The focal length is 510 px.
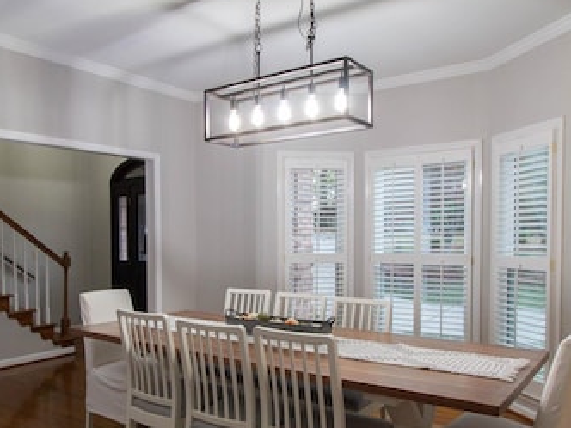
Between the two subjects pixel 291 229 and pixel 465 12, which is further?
pixel 291 229

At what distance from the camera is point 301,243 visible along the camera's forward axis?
481 centimetres

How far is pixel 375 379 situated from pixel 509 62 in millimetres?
2988

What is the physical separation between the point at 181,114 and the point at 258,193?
1.07 meters

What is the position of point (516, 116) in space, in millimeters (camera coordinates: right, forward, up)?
(1694, 3977, 705)

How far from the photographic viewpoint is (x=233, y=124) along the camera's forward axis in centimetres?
278

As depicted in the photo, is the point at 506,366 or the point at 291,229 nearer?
the point at 506,366

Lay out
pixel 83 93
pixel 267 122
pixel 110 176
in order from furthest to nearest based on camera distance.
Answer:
pixel 110 176 > pixel 83 93 > pixel 267 122

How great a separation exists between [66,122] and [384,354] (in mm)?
3008

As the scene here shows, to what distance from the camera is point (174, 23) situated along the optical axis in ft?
11.4

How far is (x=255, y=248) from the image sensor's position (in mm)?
4961

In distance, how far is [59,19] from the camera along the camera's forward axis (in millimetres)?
3383

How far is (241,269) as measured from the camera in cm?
503

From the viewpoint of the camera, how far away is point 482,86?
429 cm

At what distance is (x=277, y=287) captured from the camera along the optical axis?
4797 millimetres

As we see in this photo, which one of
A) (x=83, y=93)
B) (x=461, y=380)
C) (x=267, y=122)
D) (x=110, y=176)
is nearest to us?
(x=461, y=380)

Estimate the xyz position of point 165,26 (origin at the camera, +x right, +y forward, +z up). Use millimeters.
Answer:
(-806, 3523, 1238)

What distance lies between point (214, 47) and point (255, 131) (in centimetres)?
145

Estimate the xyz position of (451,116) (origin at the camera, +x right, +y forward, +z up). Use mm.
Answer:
(1355, 4412, 789)

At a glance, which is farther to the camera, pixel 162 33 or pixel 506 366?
pixel 162 33

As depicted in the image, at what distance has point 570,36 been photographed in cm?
354

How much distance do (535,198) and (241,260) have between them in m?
2.60

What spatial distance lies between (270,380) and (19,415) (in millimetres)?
2634
